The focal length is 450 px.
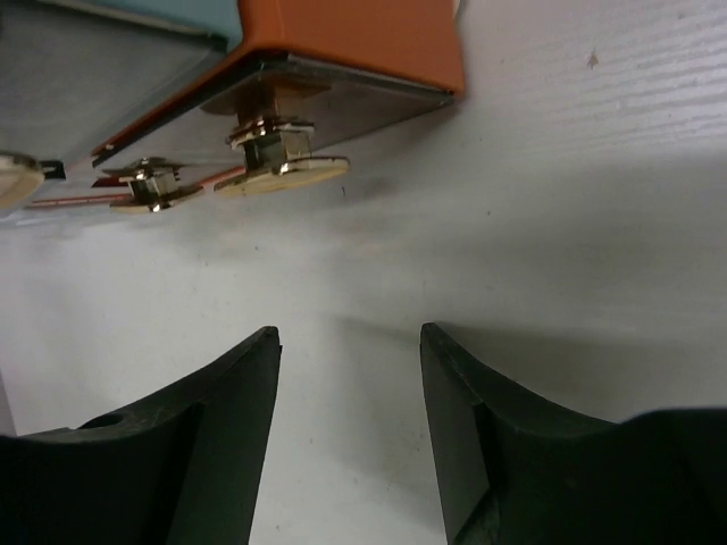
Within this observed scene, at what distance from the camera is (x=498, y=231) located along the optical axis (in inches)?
5.12

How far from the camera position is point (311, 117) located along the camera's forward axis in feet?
0.38

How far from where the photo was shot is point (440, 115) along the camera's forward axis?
0.441ft

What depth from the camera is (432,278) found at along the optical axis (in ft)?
0.48

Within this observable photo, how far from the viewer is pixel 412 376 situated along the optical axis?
0.16m

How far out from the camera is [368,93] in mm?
103

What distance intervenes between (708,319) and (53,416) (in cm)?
62.8

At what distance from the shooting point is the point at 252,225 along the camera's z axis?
20.3cm

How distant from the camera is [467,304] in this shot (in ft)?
0.46

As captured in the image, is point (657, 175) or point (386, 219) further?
point (386, 219)

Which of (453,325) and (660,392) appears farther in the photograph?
(453,325)

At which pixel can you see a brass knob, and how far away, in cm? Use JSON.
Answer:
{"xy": [278, 159], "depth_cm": 11.1}

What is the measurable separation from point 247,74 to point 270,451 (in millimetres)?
201

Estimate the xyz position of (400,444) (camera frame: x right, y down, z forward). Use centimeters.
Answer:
(1.3, 6.5, 17.1)

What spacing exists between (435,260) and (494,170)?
0.111ft

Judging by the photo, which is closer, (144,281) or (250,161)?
(250,161)

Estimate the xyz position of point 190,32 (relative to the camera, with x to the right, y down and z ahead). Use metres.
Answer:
(-0.025, -0.035, 0.063)
